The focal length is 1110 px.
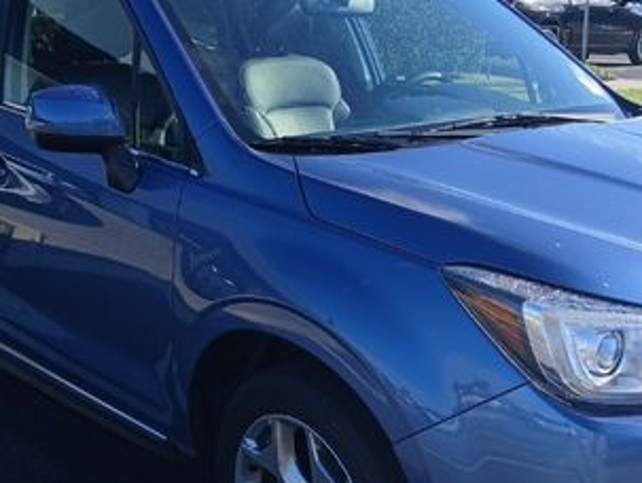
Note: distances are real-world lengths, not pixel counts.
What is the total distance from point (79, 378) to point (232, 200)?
1063 mm

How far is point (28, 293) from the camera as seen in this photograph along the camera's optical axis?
3.83 meters

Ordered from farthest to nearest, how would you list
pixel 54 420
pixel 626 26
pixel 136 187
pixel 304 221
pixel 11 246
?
1. pixel 626 26
2. pixel 54 420
3. pixel 11 246
4. pixel 136 187
5. pixel 304 221

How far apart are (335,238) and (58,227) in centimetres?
125

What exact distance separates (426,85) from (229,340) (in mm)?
1219

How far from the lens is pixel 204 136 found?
308 cm

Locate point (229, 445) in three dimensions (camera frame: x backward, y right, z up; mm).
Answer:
(-3030, -249, -560)

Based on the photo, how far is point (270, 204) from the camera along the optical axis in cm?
283

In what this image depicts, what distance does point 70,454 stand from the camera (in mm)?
4274

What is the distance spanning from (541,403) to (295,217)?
0.83 m

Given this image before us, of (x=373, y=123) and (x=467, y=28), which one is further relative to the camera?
(x=467, y=28)

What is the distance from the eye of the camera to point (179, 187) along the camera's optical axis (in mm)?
3097

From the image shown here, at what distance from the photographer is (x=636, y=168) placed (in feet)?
9.94

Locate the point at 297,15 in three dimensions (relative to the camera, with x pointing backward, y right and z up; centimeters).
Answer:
(-365, -7, 72)

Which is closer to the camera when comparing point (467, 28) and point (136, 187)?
point (136, 187)

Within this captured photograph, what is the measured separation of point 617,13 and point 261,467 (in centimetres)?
2129

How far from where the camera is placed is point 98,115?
3.14m

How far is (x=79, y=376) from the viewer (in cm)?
364

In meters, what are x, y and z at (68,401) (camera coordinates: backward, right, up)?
(-3.74, -0.84, -0.54)

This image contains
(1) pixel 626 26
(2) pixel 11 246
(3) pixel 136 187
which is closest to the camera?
(3) pixel 136 187

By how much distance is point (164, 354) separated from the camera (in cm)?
319

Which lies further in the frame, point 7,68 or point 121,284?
point 7,68

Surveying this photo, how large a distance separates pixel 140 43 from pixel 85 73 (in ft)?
1.07
